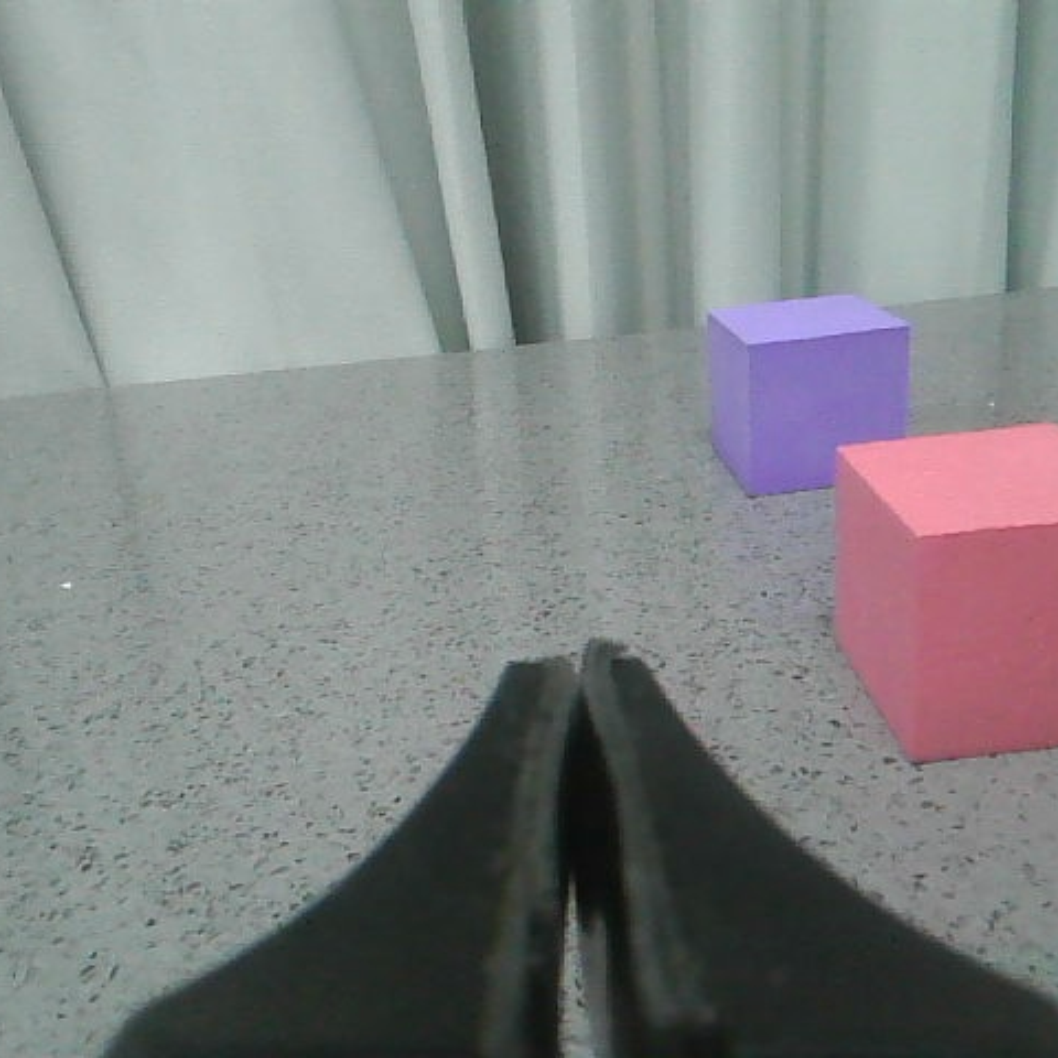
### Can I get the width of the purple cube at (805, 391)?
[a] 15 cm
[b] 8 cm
b

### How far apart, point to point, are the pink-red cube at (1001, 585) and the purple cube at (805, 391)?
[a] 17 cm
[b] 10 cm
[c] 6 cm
a

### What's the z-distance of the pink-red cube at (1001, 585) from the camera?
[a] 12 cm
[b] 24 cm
b

